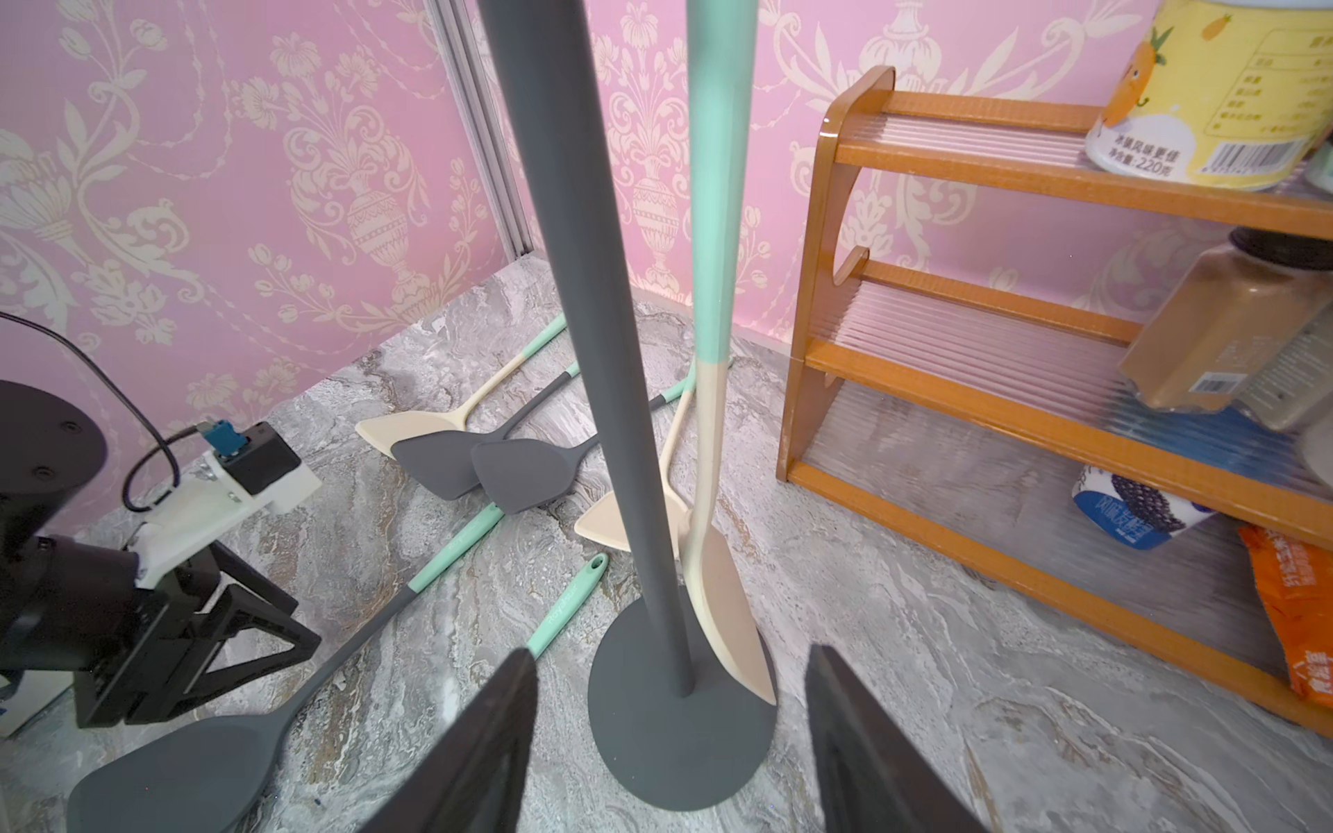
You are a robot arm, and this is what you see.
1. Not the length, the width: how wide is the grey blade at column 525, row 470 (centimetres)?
about 9.5cm
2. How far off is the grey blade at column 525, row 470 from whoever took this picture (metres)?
about 0.467m
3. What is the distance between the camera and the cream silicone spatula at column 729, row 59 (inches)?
about 3.4in
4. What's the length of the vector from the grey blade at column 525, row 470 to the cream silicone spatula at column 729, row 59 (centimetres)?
about 42.6cm
